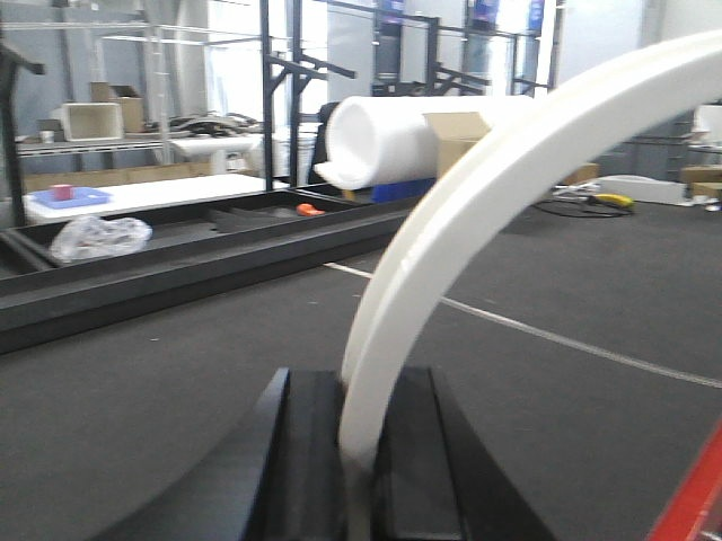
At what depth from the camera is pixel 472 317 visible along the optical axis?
1027 millimetres

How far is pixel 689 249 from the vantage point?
142.5 cm

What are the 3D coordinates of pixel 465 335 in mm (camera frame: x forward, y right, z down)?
(959, 197, 152)

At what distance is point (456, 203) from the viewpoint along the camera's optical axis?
0.303 ft

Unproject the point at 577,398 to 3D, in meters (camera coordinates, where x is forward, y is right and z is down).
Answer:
(0.775, 0.310, 0.208)

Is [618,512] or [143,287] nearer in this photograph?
[618,512]

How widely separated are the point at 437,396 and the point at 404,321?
0.92 inches

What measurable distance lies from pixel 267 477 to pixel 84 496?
0.607 metres

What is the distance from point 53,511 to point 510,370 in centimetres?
61.1

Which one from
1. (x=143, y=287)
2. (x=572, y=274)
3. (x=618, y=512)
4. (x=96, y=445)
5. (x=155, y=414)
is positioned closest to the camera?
(x=618, y=512)

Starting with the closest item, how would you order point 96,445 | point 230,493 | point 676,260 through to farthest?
point 230,493 < point 96,445 < point 676,260

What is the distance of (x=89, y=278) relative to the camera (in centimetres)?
105.7

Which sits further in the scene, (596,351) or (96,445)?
(596,351)

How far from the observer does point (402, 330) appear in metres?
0.093

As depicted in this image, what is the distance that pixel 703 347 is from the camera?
907mm

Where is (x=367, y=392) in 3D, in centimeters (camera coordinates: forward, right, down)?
(9.6, 0.3, 2.5)

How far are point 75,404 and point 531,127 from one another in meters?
0.803

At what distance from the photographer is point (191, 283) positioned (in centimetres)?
110.8

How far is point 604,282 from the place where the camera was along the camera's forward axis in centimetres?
120.5

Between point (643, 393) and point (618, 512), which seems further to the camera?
point (643, 393)

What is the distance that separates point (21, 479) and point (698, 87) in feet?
2.353

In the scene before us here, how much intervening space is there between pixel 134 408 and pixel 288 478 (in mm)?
730

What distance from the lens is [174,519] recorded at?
73 mm
